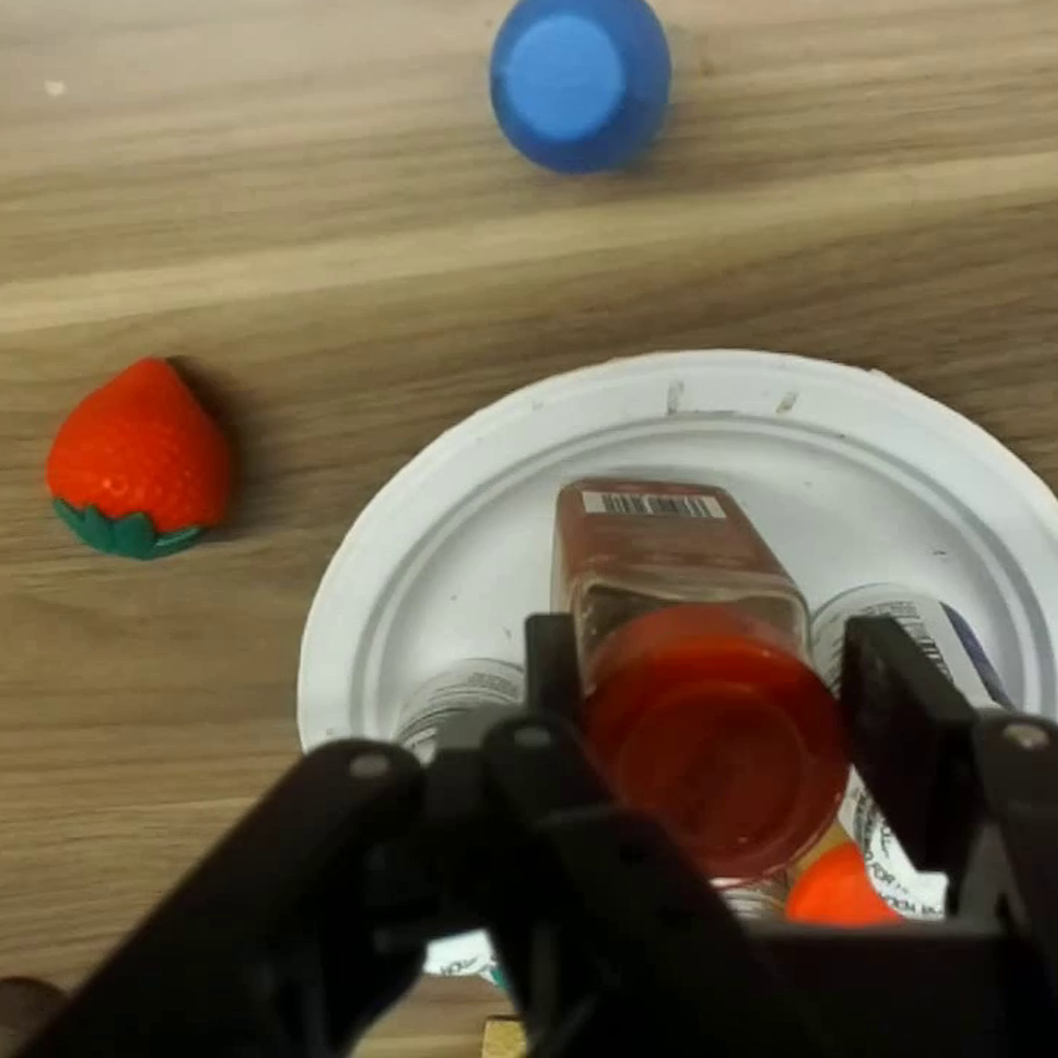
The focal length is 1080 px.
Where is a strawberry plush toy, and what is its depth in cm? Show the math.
Location: (140, 456)
Edges: (66, 524), (216, 416)
Span in pixels = √((216 - 66)² + (524 - 416)²) = 185 px
Physical span ≈ 4.4 cm
Depth = focal length · physical span / span in pixels = 1080 · 4.4 / 185 = 25.7 cm
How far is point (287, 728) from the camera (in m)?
0.327
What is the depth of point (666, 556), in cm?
20.1
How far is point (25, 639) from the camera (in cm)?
32.2
